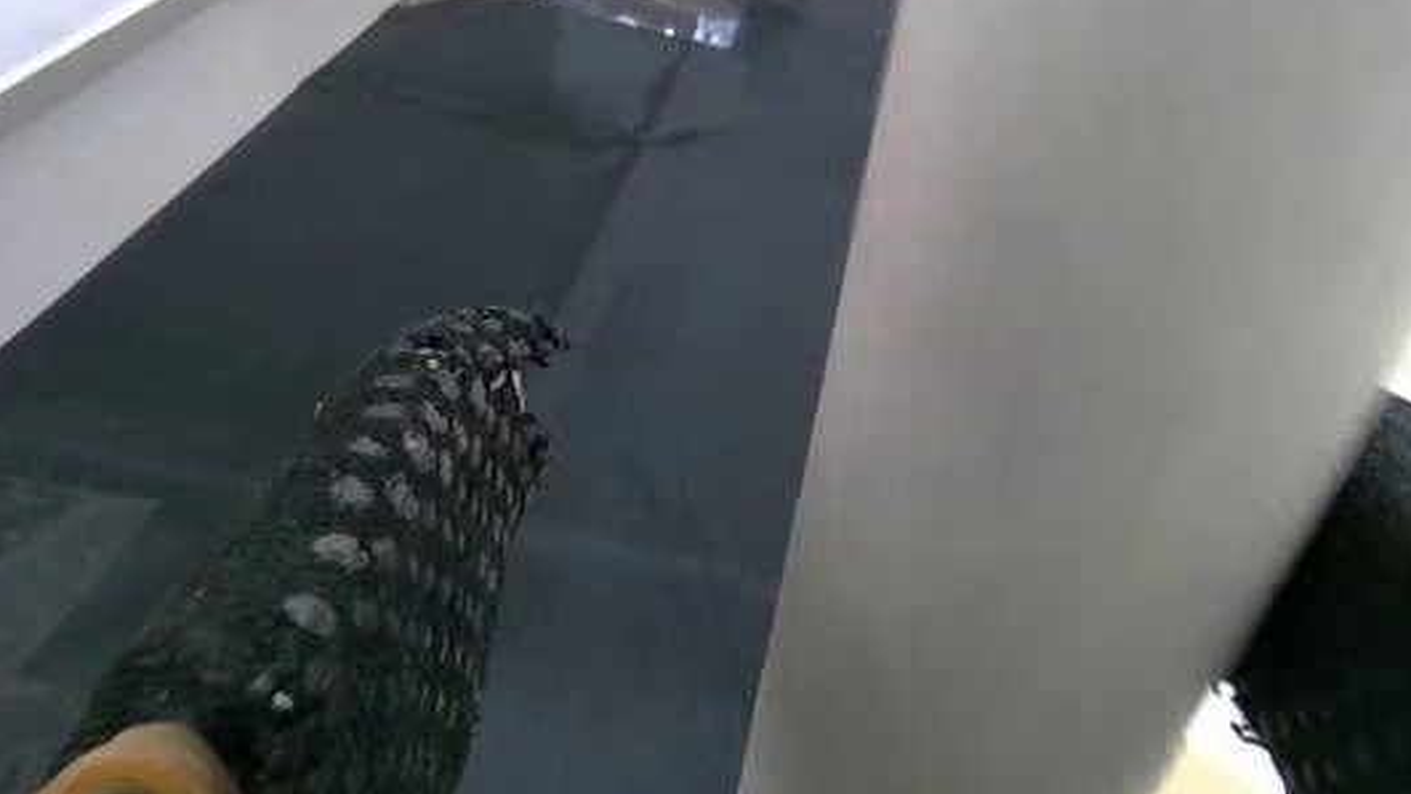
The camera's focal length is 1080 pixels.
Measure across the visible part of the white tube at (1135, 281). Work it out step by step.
Actual span ≈ 3.1 cm
Edge pixels: (860, 224), (1402, 337)
Apparent span = sqrt((1402 - 860)^2 + (337 - 224)^2) = 554 px
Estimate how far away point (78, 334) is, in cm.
30.1
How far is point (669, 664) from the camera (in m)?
0.243
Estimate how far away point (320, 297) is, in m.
0.325
